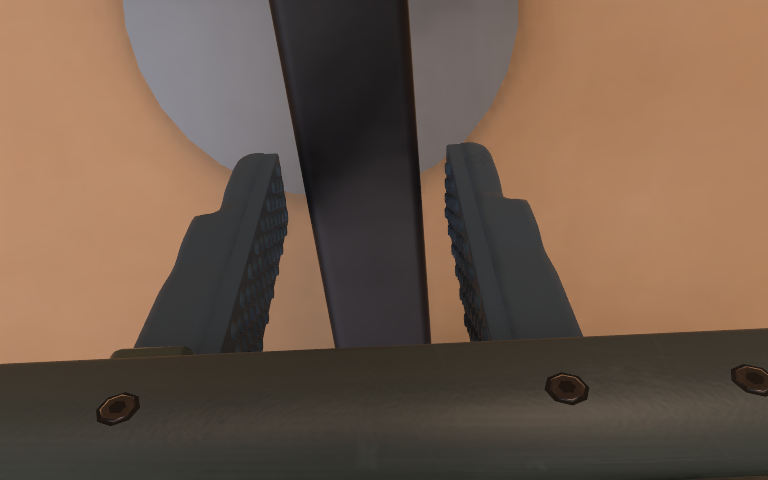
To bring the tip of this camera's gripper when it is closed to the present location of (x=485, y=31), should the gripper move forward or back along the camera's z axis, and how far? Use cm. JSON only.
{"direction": "forward", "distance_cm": 6.6}

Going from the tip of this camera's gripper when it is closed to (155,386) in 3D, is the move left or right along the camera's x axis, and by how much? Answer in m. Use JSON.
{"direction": "left", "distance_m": 0.022}

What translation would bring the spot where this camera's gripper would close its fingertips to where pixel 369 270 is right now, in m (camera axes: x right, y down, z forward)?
(0.001, 0.022, 0.001)

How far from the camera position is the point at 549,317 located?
0.10m

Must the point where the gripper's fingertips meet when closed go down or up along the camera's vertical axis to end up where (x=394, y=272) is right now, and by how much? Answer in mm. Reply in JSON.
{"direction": "down", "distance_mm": 23}

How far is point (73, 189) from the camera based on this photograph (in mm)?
283

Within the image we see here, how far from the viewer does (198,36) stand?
0.23 meters

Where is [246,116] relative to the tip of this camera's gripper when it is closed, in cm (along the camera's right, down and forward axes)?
(-4.8, -3.3, 8.3)

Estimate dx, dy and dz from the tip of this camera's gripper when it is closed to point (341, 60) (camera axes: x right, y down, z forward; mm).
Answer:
(-4, -23, -31)

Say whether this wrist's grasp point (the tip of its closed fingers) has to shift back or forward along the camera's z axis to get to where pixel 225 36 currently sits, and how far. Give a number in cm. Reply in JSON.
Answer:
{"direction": "forward", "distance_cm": 6.6}

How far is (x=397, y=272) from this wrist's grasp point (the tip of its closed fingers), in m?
0.03

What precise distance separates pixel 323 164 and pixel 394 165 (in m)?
0.02

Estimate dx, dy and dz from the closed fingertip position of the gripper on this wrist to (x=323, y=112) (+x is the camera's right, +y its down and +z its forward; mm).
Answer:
(-8, -13, -24)

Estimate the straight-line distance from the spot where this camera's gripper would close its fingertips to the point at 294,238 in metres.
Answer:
0.14

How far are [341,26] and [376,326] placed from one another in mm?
82

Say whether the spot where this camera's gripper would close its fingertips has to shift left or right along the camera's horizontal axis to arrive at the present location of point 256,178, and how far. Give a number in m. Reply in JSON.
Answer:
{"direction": "left", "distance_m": 0.024}

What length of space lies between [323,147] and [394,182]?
0.02 meters

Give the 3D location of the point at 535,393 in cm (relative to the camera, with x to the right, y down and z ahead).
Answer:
(1.7, 1.7, 7.1)

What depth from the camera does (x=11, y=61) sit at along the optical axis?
25.1 cm

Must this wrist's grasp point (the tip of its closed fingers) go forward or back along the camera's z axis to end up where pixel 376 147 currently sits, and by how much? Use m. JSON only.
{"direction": "back", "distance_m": 0.019}
